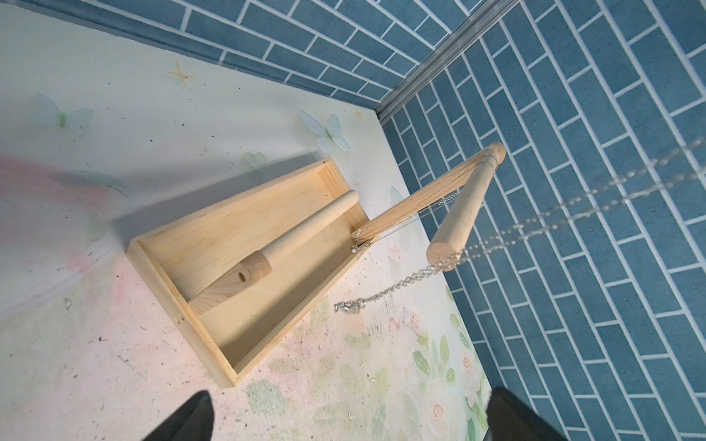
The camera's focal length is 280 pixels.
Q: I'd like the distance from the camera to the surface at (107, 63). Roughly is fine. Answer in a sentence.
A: The surface at (107, 63) sits about 313 mm away.
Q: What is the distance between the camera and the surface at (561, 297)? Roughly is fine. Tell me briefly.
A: 553 mm or so.
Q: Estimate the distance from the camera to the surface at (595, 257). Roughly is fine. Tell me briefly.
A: Approximately 514 mm.
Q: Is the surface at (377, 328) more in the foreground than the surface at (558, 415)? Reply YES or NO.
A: YES.
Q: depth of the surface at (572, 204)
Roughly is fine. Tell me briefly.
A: Somewhere near 528 mm.
